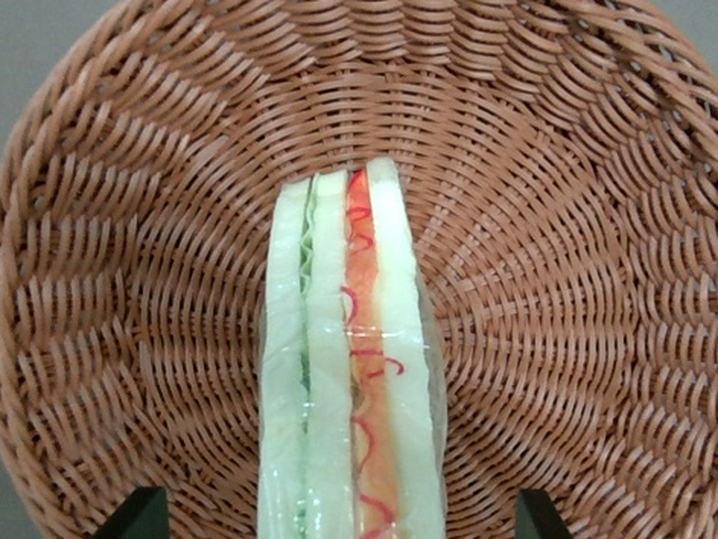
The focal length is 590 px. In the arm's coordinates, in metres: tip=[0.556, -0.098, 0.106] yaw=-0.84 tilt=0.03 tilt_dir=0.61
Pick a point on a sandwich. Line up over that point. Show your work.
Sandwich: at (350, 392)
Where the gripper would land: (346, 496)
Gap right in the image ~ 0.001 m
Gap up in the image ~ 0.027 m
Image right, in the arm's axes = (cos(yaw), sin(yaw)) = (cos(-0.84), sin(-0.84)) = (0.667, -0.745)
Image up, in the arm's axes = (-sin(yaw), cos(yaw)) = (0.745, 0.667)
Move = gap right * image right + gap up * image up = 0.001 * (0.667, -0.745) + 0.027 * (0.745, 0.667) = (0.021, 0.017) m
Goal = tip + move = (0.556, -0.098) + (0.021, 0.017) = (0.577, -0.081) m
Length of the move = sqrt(0.021**2 + 0.017**2) = 0.027 m
Lined up before the move (within 0.02 m)? 0.027 >= 0.02, so no
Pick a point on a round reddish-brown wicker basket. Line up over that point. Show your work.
Round reddish-brown wicker basket: at (98, 238)
Where the gripper would land: (346, 496)
Gap right in the image ~ -0.102 m
Gap up in the image ~ 0.070 m
Image right, in the arm's axes = (cos(yaw), sin(yaw)) = (cos(-0.84), sin(-0.84)) = (0.667, -0.745)
Image up, in the arm's axes = (-sin(yaw), cos(yaw)) = (0.745, 0.667)
Move = gap right * image right + gap up * image up = -0.102 * (0.667, -0.745) + 0.070 * (0.745, 0.667) = (-0.016, 0.123) m
Goal = tip + move = (0.556, -0.098) + (-0.016, 0.123) = (0.540, 0.025) m
Length of the move = sqrt((-0.016)**2 + 0.123**2) = 0.124 m
Lined up before the move (within 0.02 m)? 0.124 >= 0.02, so no
